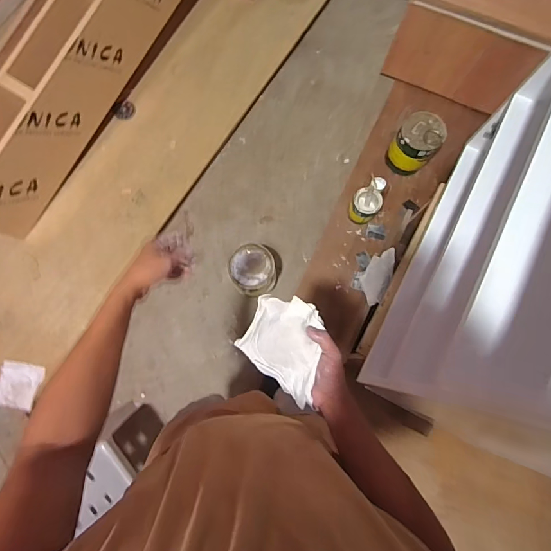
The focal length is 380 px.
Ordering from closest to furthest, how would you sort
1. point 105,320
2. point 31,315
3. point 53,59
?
point 105,320 → point 53,59 → point 31,315

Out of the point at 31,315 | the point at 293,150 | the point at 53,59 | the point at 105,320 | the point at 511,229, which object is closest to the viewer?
the point at 105,320

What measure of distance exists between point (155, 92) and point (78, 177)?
48.6cm

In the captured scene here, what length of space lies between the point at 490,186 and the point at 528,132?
140 mm

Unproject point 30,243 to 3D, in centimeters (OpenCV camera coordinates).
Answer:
(-99.4, -12.8, 147.3)

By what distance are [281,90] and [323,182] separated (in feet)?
1.52

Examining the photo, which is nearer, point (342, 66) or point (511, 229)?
point (511, 229)

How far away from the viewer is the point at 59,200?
1.49 meters

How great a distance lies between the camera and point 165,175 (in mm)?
1512

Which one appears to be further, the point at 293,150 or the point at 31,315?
the point at 293,150

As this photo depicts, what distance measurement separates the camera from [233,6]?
173.5cm

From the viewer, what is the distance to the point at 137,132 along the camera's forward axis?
4.978ft

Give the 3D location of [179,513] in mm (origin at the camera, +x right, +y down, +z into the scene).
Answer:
(-71, 175, 277)

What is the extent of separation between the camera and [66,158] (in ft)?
4.74

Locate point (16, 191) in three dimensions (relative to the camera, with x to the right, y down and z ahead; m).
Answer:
(-0.931, -0.303, 1.299)

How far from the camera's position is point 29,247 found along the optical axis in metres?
1.47

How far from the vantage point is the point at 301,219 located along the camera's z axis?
159.8 centimetres

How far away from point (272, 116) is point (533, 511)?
1.76 m

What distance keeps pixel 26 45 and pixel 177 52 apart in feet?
2.06

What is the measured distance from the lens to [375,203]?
4.968 ft

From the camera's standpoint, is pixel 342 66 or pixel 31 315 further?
pixel 342 66

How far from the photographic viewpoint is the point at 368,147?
1649mm

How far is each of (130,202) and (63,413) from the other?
1250 mm
